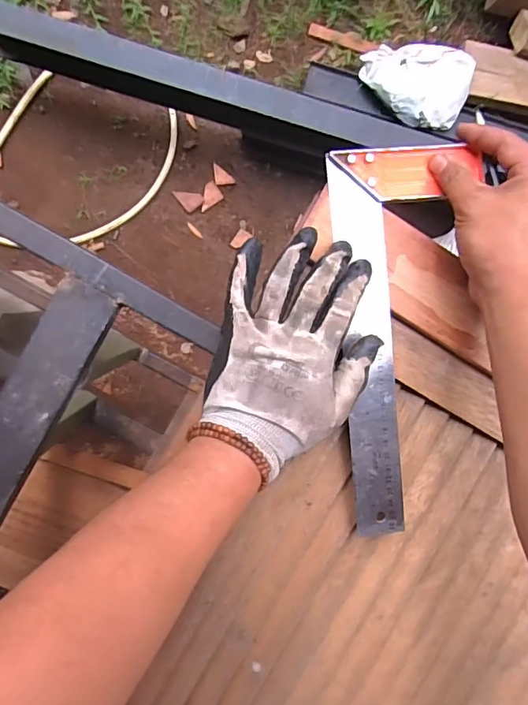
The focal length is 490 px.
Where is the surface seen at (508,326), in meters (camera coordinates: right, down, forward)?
(0.163, -0.018, 0.328)

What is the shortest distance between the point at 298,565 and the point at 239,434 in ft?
0.526

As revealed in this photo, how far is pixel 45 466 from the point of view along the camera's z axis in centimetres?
84.3

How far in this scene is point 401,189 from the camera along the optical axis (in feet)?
1.254

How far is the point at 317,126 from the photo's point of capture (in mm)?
1190

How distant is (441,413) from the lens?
42.2cm

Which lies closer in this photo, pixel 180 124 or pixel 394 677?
pixel 394 677

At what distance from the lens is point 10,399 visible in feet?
1.575

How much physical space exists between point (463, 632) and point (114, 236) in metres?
1.404

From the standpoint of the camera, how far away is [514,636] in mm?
441

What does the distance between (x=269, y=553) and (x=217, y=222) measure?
129.3 centimetres

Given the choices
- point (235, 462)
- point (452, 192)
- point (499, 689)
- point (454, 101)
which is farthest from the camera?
point (454, 101)

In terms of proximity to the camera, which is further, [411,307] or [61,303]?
[61,303]

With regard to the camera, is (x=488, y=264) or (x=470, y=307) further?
(x=470, y=307)

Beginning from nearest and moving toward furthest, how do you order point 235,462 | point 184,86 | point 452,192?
point 235,462, point 452,192, point 184,86

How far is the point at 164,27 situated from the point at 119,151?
395 millimetres

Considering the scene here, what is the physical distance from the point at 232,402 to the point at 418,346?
0.541ft

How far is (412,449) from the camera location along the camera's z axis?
0.423 metres

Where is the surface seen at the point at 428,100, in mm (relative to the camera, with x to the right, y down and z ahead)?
(462, -708, 1385)

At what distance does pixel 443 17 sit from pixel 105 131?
3.603 ft

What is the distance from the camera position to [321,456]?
41.1cm

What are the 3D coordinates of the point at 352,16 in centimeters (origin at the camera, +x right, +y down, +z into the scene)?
(27.5, -104.0, 152.6)

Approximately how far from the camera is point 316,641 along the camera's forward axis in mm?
428
